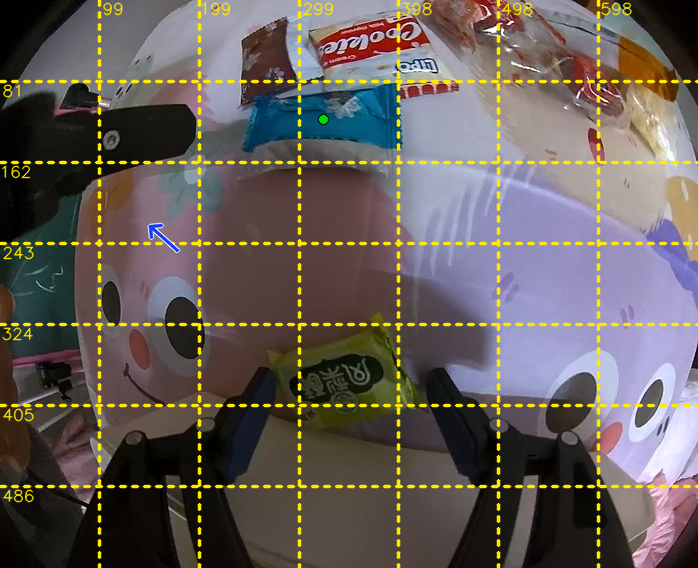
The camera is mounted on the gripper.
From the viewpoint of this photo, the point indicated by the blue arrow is 0.147 meters away.
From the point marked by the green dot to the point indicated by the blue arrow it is 0.145 meters.
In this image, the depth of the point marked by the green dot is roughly 0.095 meters.
